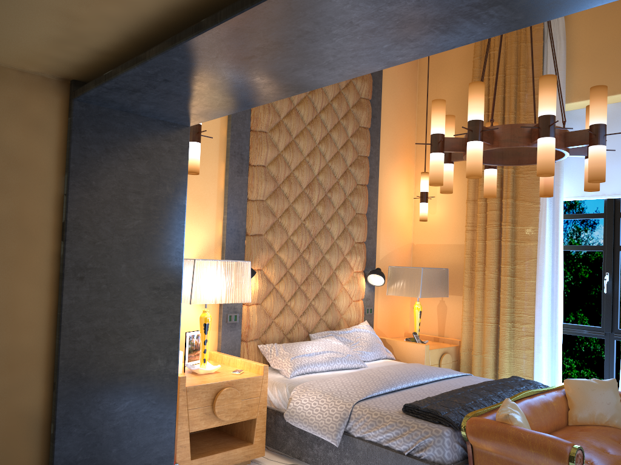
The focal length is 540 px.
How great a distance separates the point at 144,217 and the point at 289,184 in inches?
89.9

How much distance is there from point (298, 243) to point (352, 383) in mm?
1466

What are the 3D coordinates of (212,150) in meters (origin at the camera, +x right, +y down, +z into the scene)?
(-0.78, -0.75, 4.30)

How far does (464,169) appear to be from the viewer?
5.72 metres

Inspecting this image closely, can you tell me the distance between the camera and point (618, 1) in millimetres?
4704

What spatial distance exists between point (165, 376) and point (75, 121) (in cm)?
127

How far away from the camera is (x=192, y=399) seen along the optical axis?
3387 millimetres

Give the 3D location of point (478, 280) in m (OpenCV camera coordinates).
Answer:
(1.65, 0.36, 5.30)

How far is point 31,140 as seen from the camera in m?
2.27

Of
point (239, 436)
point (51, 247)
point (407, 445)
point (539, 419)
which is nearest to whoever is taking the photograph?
point (51, 247)

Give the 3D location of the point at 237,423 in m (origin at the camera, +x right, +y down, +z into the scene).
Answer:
(-0.53, 1.30, 3.88)

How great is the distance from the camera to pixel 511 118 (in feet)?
16.9

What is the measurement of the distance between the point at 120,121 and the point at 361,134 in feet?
10.7

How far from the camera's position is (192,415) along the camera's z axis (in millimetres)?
3388

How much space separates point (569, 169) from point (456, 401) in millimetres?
2916

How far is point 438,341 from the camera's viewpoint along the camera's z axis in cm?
574

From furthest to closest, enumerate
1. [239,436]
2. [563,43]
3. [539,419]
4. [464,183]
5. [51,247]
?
[464,183]
[563,43]
[239,436]
[539,419]
[51,247]

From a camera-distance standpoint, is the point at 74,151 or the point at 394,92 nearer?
the point at 74,151

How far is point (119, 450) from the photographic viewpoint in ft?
8.18

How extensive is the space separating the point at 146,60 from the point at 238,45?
38 centimetres

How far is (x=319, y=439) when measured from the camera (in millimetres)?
3621

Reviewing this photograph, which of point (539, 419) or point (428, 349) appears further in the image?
point (428, 349)
